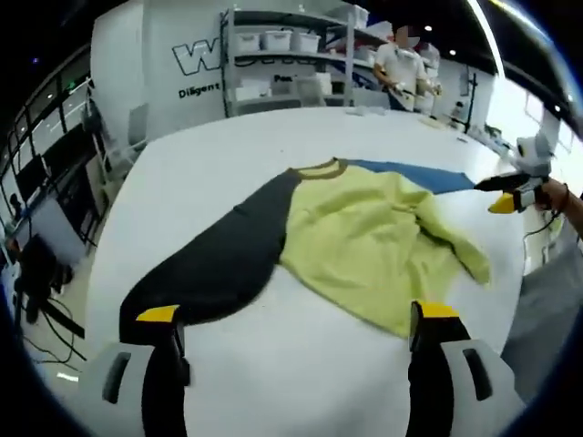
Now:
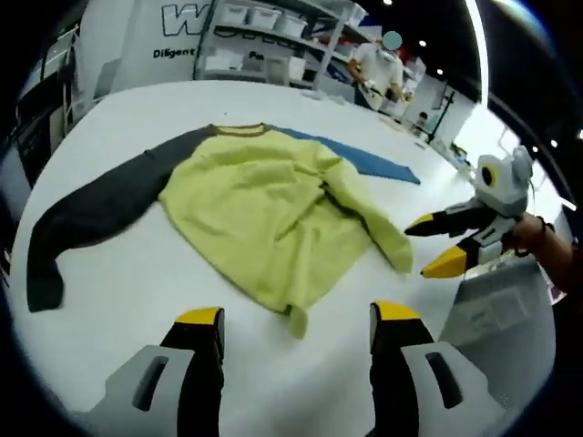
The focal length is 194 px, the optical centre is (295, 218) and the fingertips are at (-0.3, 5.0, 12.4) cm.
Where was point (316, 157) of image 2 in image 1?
[400, 190]
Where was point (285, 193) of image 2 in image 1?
[392, 235]
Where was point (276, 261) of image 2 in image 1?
[402, 299]
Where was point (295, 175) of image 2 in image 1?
[394, 215]
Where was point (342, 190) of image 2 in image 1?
[434, 222]
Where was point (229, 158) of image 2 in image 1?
[329, 207]
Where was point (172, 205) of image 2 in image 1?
[299, 266]
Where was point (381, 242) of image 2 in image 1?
[467, 262]
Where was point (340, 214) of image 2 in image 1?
[432, 243]
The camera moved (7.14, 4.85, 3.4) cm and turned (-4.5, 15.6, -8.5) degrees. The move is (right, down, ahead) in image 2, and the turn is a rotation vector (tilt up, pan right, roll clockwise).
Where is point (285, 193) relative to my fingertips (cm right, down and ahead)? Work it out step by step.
Match in image 1: (392, 235)
Lens distortion: too large to triangulate
Depth ≈ 24.1 cm
Right of the camera = (x − centre x) × depth ÷ focal length = (285 − 295) × 24.1 ÷ 194 = -1.2 cm
Down from the camera = (y − centre y) × depth ÷ focal length = (193 − 218) × 24.1 ÷ 194 = -3.1 cm
Offset = (right, down, depth) − fingertips = (-1.2, -3.1, 24.1) − (-0.3, 5.0, 12.4) = (-0.9, -8.1, 11.7) cm
Between the fingers? no
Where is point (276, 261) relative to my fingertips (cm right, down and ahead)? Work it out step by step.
Match in image 1: (402, 299)
Lens distortion: too large to triangulate
Depth ≈ 17.9 cm
Right of the camera = (x − centre x) × depth ÷ focal length = (276 − 295) × 17.9 ÷ 194 = -1.8 cm
Down from the camera = (y − centre y) × depth ÷ focal length = (261 − 218) × 17.9 ÷ 194 = 4.0 cm
Offset = (right, down, depth) − fingertips = (-1.8, 4.0, 17.9) − (-0.3, 5.0, 12.4) = (-1.5, -1.0, 5.5) cm
Between the fingers? no
